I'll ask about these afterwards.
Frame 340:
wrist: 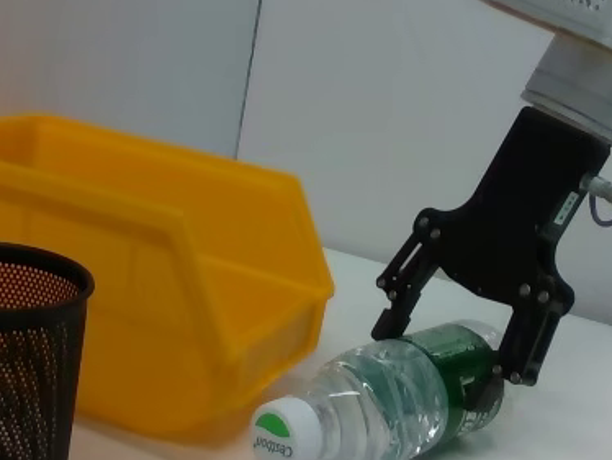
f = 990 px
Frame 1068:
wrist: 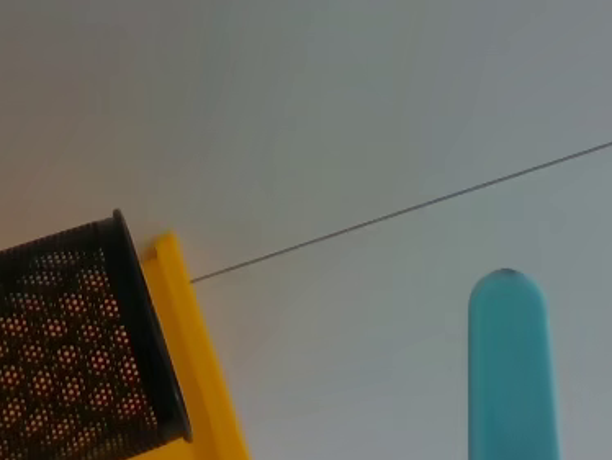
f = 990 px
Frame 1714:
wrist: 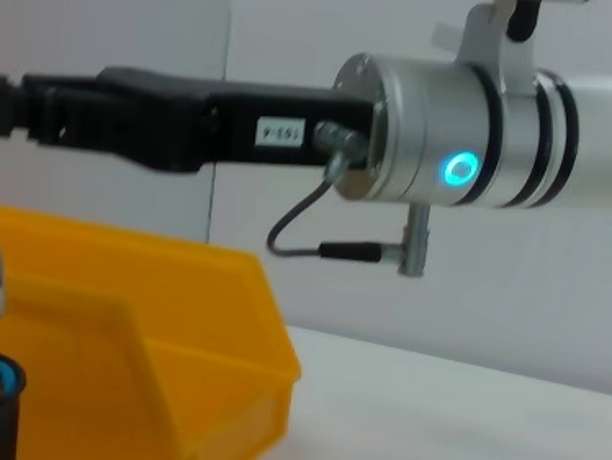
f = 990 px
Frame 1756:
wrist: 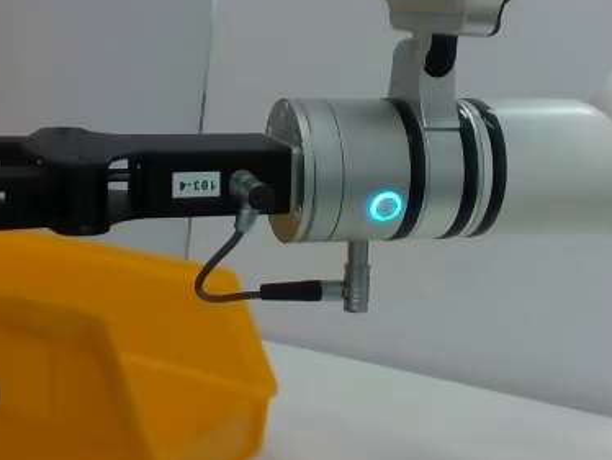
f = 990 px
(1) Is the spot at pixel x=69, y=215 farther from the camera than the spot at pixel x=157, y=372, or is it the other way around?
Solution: spot at pixel x=157, y=372
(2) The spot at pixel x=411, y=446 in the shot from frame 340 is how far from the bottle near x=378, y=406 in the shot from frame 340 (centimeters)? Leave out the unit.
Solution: 3
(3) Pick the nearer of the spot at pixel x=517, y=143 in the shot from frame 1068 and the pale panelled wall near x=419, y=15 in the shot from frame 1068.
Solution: pale panelled wall near x=419, y=15 in the shot from frame 1068
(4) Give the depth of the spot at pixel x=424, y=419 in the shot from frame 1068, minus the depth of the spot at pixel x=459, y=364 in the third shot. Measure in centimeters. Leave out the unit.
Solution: -14
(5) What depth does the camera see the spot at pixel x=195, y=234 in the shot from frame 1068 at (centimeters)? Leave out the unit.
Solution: 52
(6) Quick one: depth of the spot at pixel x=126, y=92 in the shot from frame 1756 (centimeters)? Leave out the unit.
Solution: 76
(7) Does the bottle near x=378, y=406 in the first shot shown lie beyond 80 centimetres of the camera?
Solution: No
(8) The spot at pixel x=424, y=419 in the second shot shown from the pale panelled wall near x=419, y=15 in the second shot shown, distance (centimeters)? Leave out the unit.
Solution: 31
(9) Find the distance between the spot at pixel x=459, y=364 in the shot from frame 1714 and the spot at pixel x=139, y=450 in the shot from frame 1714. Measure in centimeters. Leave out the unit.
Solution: 43
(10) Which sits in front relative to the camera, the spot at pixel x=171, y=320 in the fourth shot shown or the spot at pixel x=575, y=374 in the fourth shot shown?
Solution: spot at pixel x=171, y=320 in the fourth shot shown
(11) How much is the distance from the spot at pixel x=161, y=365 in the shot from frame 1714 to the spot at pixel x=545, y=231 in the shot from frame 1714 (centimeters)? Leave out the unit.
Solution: 37
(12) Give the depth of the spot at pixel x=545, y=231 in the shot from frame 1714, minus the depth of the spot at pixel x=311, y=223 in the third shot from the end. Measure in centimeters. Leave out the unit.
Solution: 27
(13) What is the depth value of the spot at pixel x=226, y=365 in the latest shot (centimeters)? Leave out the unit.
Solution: 56
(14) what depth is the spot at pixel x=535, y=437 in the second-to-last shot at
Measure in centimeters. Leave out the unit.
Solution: 67
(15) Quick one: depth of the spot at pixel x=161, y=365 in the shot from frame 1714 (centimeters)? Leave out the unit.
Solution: 57
